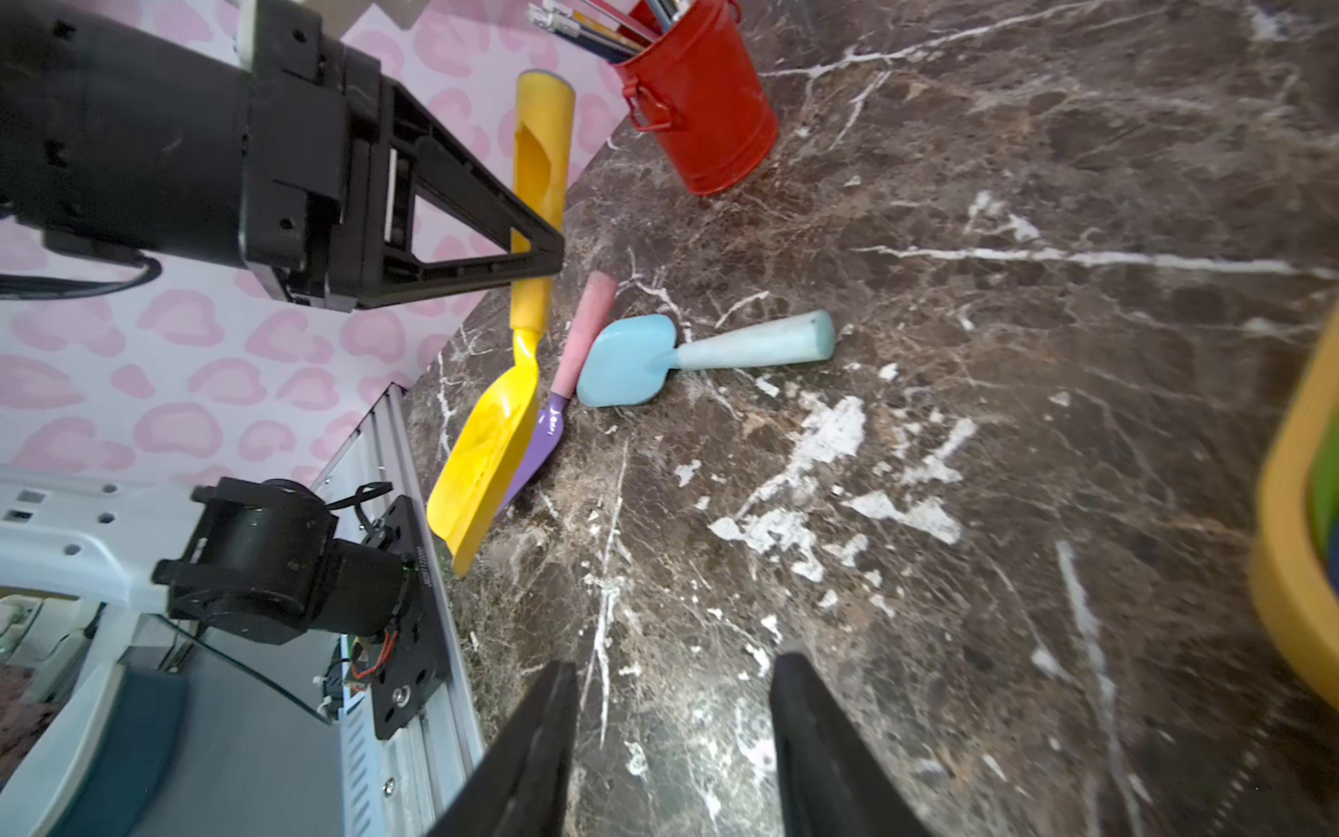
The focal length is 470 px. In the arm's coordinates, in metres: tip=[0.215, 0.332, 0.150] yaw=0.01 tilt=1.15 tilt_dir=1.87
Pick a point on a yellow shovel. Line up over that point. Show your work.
Yellow shovel: pixel (467, 495)
Spot straight below the gripper: (850, 730)
Gap right in the picture ≈ -0.120 m
Gap up in the picture ≈ 0.081 m
Picture right, in the arm's axes = (cos(yaw), sin(yaw)) = (cos(0.01), sin(0.01)) = (1.000, 0.010)
Picture up, in the arm's axes = (-sin(yaw), cos(yaw)) = (-0.010, 1.000)
Move = gap right · picture right + gap up · picture up = -0.120 · (1.000, 0.010) + 0.081 · (-0.010, 1.000) = (-0.121, 0.080) m
New position = tip + move = (0.215, 0.332) + (-0.121, 0.080) = (0.094, 0.412) m
Distance to move = √((-0.121)² + 0.080²) = 0.145 m
Lined up already (within 0.02 m)? 0.145 ≥ 0.02, so no
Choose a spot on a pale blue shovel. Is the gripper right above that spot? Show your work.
Pale blue shovel: pixel (634, 356)
Spot straight below the gripper: (850, 730)
Gap right in the picture ≈ -0.106 m
Gap up in the picture ≈ 0.227 m
Picture right, in the arm's axes = (cos(yaw), sin(yaw)) = (cos(0.01), sin(0.01)) = (1.000, 0.010)
Picture up, in the arm's axes = (-sin(yaw), cos(yaw)) = (-0.010, 1.000)
Move = gap right · picture right + gap up · picture up = -0.106 · (1.000, 0.010) + 0.227 · (-0.010, 1.000) = (-0.108, 0.226) m
New position = tip + move = (0.215, 0.332) + (-0.108, 0.226) = (0.107, 0.558) m
Distance to move = √((-0.108)² + 0.226²) = 0.250 m
Lined up (within 0.02 m)? 0.250 ≥ 0.02, so no
